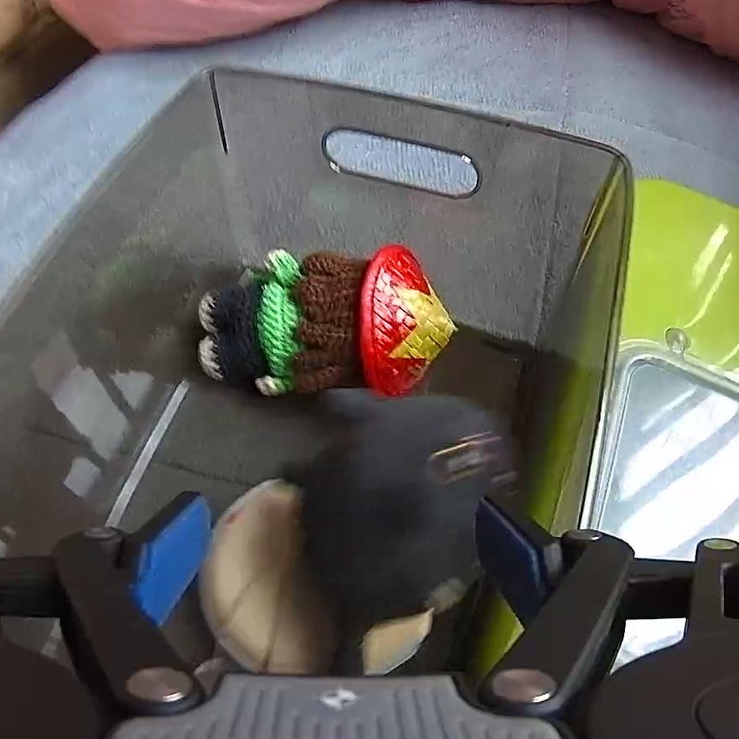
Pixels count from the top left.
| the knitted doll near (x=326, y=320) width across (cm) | 7 |
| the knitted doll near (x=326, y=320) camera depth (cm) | 30 |
